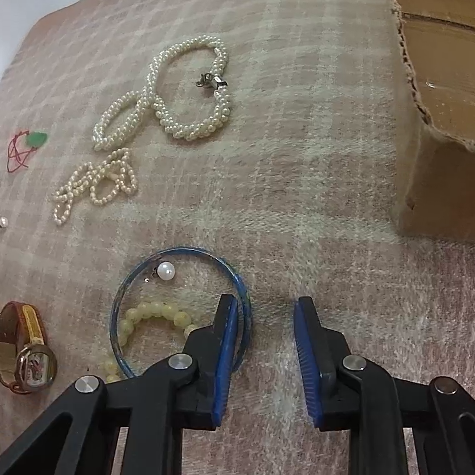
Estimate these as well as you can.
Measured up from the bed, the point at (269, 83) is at 0 millimetres.
